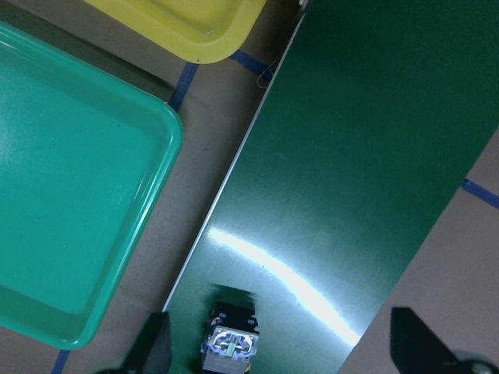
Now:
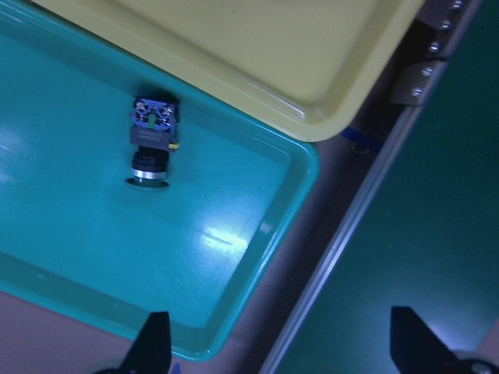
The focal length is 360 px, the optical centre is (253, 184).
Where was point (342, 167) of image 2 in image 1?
[246, 103]
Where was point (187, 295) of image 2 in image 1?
[79, 245]
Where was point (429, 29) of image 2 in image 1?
out of view
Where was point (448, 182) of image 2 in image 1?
[340, 105]
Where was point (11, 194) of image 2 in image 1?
out of view
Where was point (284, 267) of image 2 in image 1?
[186, 217]
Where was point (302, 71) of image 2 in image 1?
out of view
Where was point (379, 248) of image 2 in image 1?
[266, 180]
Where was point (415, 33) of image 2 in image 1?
out of view
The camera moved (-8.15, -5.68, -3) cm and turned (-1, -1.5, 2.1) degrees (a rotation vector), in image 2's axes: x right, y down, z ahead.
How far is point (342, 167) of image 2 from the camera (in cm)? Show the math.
Match in image 1: (246, 103)
Lens distortion: small
Without the rotation = (246, 103) rotated by (1, 1.5, -2.1) degrees = (252, 97)
Parallax in x = 252 - 342 = -90 px
Pixels from centre = 252 - 253 = -1 px
Depth = (focal length · move right - pixels from centre · move ahead) / parallax = (360 · (-8.15) - (-1) · (-3)) / (-90) = (-2934 - 3) / (-90) = -2937 / (-90) = 32.6 cm
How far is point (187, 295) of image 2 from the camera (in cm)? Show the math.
Match in image 1: (79, 245)
Lens distortion: small
Without the rotation = (79, 245) rotated by (1, 1.5, -2.1) degrees = (93, 244)
Parallax in x = 93 - 187 = -94 px
Pixels from centre = 93 - 253 = -160 px
Depth = (focal length · move right - pixels from centre · move ahead) / parallax = (360 · (-8.15) - (-160) · (-3)) / (-94) = (-2934 - 480) / (-94) = -3414 / (-94) = 36.3 cm
